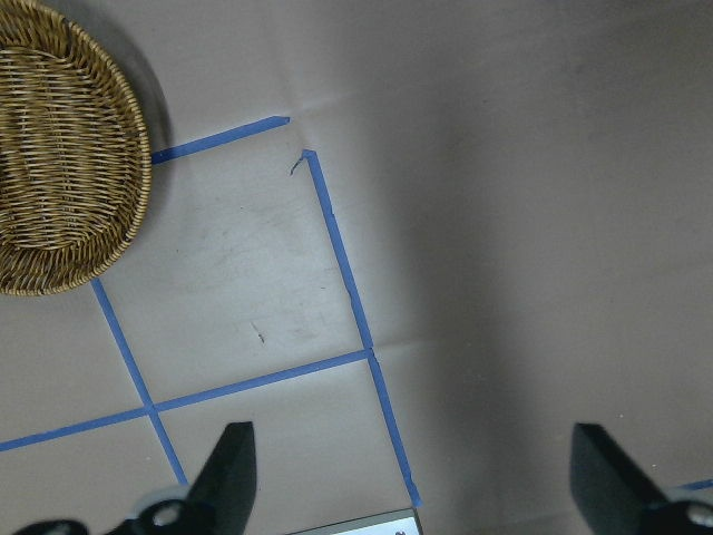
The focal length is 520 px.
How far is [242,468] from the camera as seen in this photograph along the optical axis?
123mm

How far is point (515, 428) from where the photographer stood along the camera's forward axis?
554 mm

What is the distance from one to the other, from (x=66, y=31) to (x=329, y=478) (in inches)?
19.57

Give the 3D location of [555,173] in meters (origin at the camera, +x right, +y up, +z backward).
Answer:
(0.173, 0.085, -0.475)

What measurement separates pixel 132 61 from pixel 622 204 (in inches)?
18.05

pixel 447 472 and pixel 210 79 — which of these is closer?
pixel 210 79

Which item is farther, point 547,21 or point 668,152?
point 668,152

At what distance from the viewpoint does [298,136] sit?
46.8 cm

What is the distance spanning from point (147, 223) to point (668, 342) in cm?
52.7

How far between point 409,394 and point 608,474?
0.44 m

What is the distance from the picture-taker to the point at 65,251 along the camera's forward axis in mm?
493

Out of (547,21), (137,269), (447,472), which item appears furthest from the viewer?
(447,472)

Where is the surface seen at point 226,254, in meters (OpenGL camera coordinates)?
(-0.134, 0.012, -0.501)

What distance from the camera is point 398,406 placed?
21.55 inches

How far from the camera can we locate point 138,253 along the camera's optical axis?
1.645 ft

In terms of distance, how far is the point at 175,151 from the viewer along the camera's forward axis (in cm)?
47.3

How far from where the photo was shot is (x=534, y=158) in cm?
47.1

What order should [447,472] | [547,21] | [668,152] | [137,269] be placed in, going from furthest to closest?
[447,472] → [137,269] → [668,152] → [547,21]

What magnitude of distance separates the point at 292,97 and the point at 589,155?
0.891 feet

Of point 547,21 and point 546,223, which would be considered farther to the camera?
point 546,223

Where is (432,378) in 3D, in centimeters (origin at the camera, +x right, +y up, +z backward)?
(6.9, -11.5, -53.8)

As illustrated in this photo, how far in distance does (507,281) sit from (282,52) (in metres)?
0.29

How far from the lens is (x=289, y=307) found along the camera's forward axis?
0.52 m
